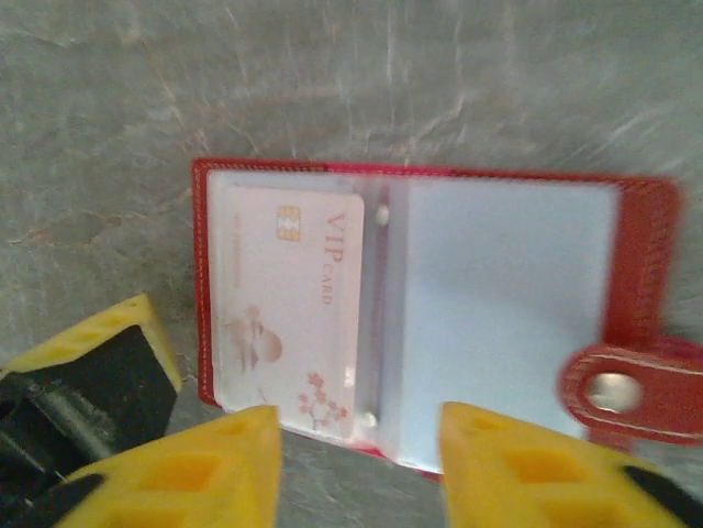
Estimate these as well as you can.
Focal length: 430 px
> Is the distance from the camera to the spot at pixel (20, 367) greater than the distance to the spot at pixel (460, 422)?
yes
